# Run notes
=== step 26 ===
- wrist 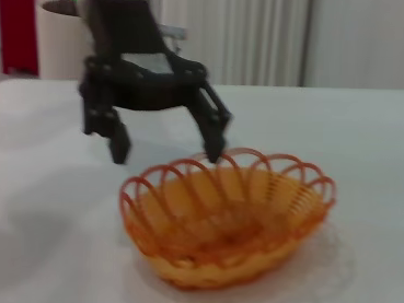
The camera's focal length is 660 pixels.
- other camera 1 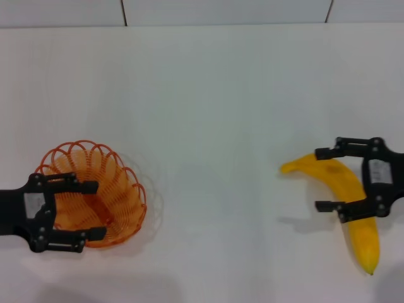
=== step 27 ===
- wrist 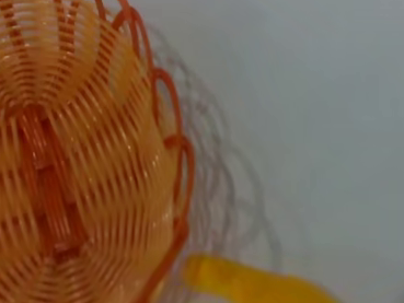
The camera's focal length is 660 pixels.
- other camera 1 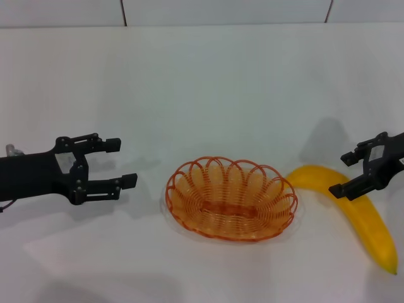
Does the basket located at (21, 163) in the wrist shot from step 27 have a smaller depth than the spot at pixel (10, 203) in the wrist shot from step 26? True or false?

True

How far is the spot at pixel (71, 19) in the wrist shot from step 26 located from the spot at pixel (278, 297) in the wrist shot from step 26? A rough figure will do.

7 ft

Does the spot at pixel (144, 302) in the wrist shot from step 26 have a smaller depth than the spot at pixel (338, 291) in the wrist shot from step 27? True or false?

False

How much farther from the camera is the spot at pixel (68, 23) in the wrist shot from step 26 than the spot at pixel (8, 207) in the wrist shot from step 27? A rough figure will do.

7 ft

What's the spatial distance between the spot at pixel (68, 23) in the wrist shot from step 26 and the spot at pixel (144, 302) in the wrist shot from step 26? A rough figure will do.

7 ft

